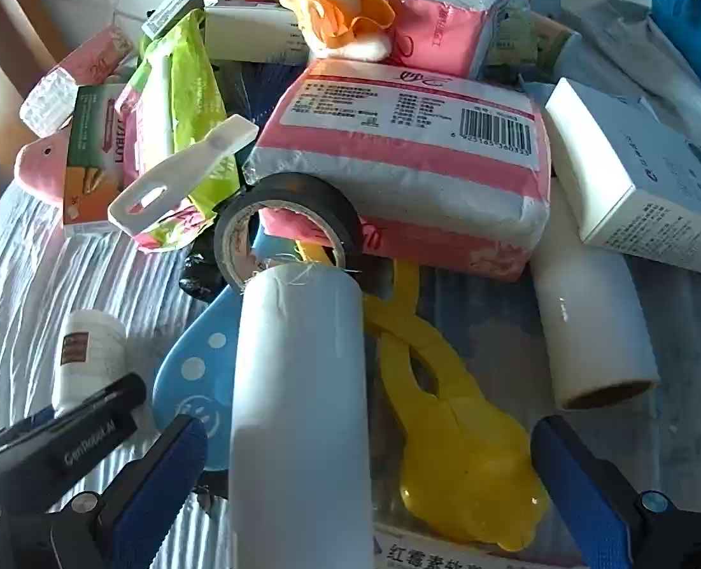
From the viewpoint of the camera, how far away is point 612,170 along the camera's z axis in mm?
114

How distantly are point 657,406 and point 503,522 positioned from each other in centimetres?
9.3

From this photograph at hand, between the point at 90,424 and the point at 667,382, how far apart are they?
247mm

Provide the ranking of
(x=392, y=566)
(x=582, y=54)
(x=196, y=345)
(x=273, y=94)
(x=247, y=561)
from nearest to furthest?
(x=247, y=561), (x=392, y=566), (x=196, y=345), (x=273, y=94), (x=582, y=54)

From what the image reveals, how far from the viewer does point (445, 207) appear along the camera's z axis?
135 mm

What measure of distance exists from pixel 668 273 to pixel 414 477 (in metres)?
0.16

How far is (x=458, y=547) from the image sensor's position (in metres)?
0.11

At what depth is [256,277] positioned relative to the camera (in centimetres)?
13.4

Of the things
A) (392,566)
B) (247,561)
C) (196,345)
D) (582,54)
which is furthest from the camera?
(582,54)

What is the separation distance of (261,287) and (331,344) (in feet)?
0.10

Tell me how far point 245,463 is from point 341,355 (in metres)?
0.04

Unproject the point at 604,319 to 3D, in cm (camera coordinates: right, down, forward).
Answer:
(9.2, 1.2, 12.2)

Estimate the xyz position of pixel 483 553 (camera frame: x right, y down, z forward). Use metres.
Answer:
(0.045, 0.092, 0.107)

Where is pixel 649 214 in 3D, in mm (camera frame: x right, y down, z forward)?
(110, -28, 114)

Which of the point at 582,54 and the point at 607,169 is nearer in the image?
the point at 607,169

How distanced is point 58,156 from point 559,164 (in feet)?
1.28

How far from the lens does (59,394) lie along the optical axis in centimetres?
16.2

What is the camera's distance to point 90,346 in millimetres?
185

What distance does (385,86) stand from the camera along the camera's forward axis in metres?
0.15

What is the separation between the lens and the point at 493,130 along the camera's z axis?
140mm

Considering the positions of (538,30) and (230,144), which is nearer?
(230,144)

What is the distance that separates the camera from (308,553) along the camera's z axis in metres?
0.08

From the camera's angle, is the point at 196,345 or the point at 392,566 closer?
the point at 392,566
